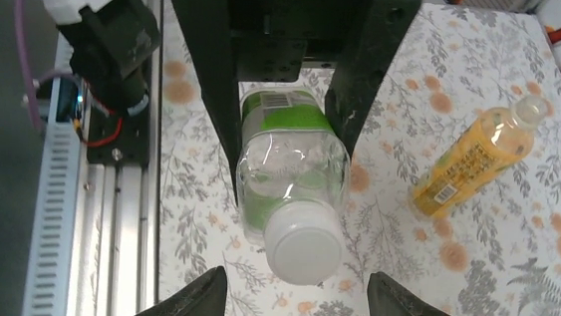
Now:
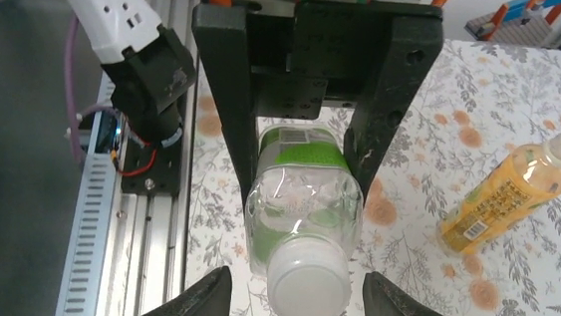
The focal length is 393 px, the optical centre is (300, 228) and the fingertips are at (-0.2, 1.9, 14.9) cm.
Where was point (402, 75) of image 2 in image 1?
[383, 33]
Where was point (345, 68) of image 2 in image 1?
[325, 28]
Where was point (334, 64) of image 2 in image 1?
[314, 24]
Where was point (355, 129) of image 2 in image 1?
[336, 90]
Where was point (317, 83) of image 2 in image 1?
[296, 44]
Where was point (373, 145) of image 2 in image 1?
[356, 105]
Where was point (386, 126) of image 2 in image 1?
[368, 86]
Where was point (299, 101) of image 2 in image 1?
[278, 63]
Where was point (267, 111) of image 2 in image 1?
[246, 75]
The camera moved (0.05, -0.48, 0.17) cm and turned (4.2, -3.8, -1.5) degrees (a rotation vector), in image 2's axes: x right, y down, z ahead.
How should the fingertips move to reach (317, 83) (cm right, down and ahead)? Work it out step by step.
Same point in image 1: (296, 44)
Lens distortion: small
Corrected for the turn = (296, 44) rotated by (-4.2, 3.8, 1.5) degrees = (326, 78)
Parallax in x = 326 − 317 = 9 px, too small to triangulate
Depth by eye ≈ 20.6 cm
Right of the camera = (x − centre x) × depth / focal length = (317 − 300) × 20.6 / 393 = 0.9 cm
Down from the camera = (y − centre y) × depth / focal length = (83 − 228) × 20.6 / 393 = -7.6 cm
Offset = (right, down, depth) − fingertips = (0.9, -7.6, 20.6) − (-0.2, 1.9, 14.9) = (1.1, -9.5, 5.7) cm
Would the fingertips close on that exact spot? no
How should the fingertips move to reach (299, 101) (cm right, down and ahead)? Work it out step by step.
Same point in image 1: (278, 63)
Lens distortion: small
Corrected for the turn = (278, 63) rotated by (-4.2, 3.8, 1.5) degrees = (308, 96)
Parallax in x = 308 − 299 = 9 px, too small to triangulate
Depth by eye ≈ 22.4 cm
Right of the camera = (x − centre x) × depth / focal length = (299 − 300) × 22.4 / 393 = -0.1 cm
Down from the camera = (y − centre y) × depth / focal length = (101 − 228) × 22.4 / 393 = -7.2 cm
Offset = (right, down, depth) − fingertips = (-0.1, -7.2, 22.4) − (-0.2, 1.9, 14.9) = (0.1, -9.1, 7.5) cm
Would the fingertips close on that exact spot? no
